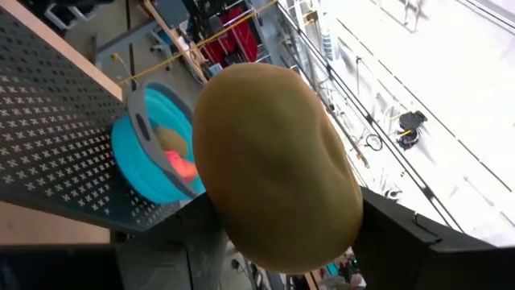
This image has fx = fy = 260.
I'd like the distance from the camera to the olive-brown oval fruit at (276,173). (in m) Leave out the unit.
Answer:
0.074
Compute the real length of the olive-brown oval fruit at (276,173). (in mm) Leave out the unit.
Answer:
67
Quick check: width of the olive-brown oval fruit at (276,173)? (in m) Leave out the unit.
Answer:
0.045
